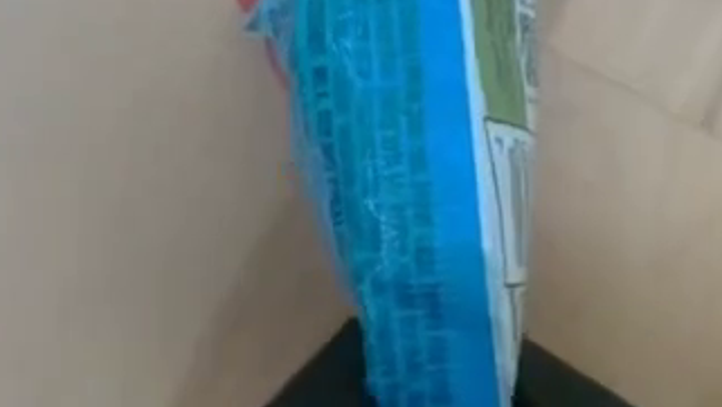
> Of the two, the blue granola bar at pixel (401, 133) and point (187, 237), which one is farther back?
point (187, 237)
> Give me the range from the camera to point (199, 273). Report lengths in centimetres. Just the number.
11.7
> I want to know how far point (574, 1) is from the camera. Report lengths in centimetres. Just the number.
10.8
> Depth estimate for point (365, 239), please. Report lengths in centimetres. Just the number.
8.1
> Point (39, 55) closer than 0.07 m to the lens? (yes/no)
No.
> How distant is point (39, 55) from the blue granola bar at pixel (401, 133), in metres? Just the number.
0.072
